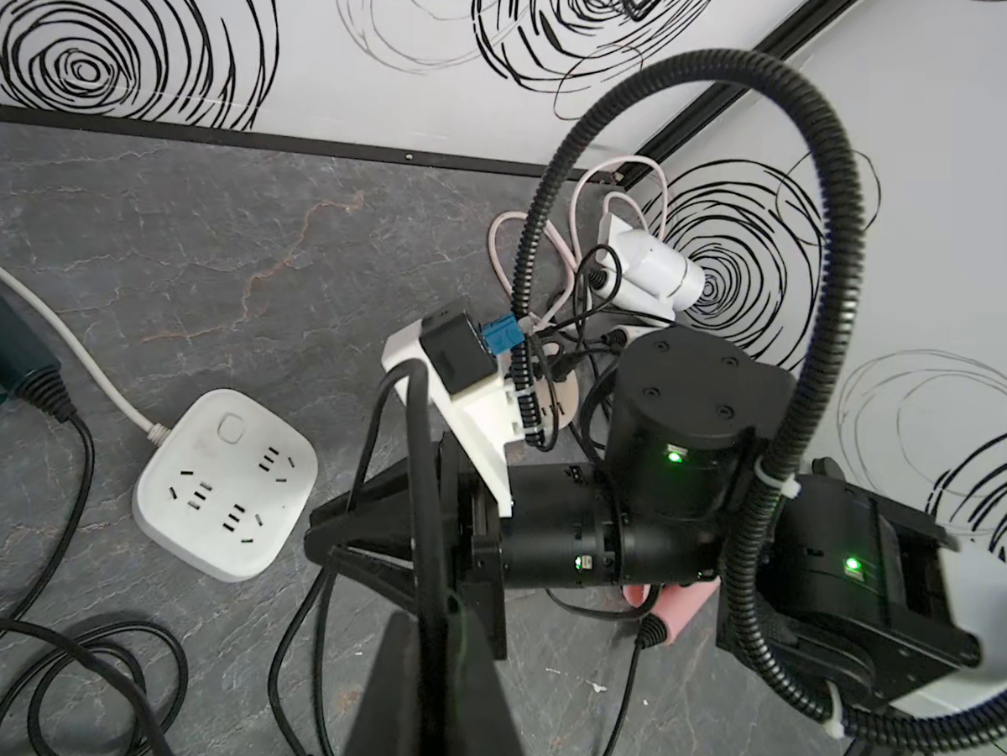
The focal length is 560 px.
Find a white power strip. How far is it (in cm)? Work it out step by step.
Location: (231, 473)
Edge pixels: (163, 443), (291, 529)
Size in pixels = √((291 - 163)² + (529 - 443)²) = 154 px
Real size ≈ 9.7 cm
Distance from the camera = focal length · real size / size in pixels = 560 · 9.7 / 154 = 35.3 cm
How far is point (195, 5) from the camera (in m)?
0.45
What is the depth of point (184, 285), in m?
0.44
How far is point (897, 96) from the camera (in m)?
0.67
